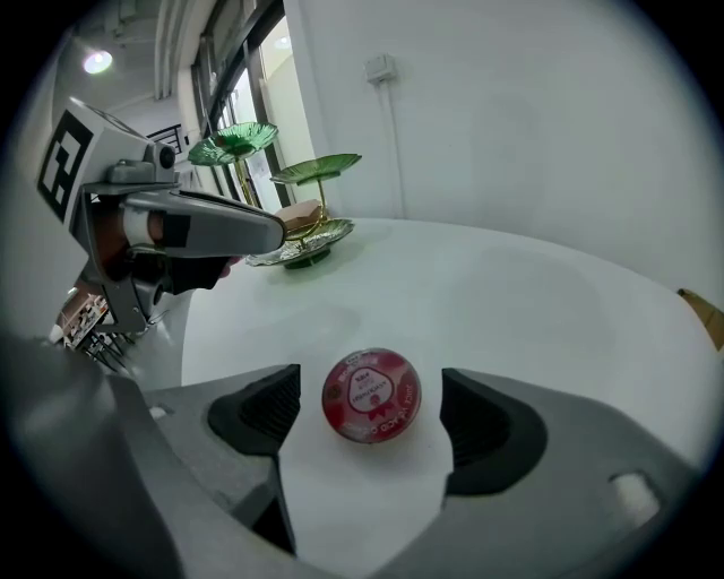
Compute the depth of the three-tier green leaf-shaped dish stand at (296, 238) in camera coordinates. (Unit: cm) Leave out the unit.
35.3
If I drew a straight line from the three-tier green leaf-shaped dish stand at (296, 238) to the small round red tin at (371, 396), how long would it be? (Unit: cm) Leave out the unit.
34.7
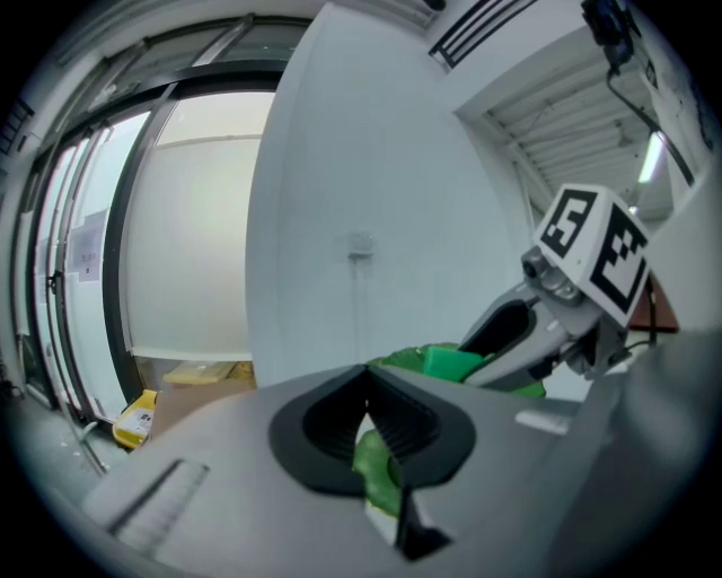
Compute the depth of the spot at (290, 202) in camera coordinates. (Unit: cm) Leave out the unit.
49.7
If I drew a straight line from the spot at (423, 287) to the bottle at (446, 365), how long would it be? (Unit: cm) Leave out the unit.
58.0
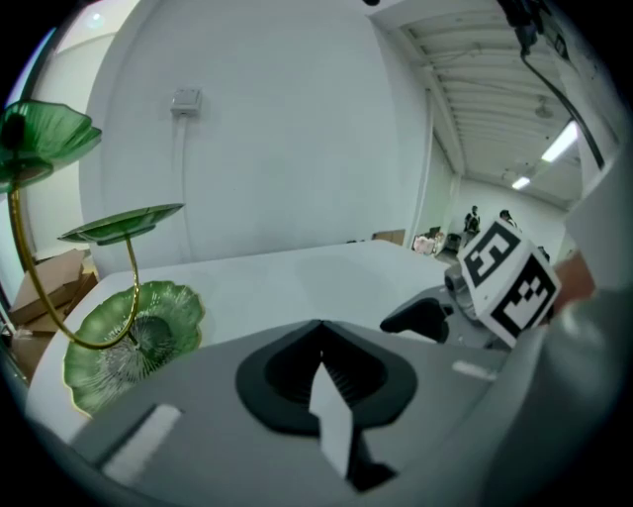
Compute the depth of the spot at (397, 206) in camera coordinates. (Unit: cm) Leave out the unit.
115.9
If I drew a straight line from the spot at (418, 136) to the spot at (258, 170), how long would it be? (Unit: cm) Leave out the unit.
157.5
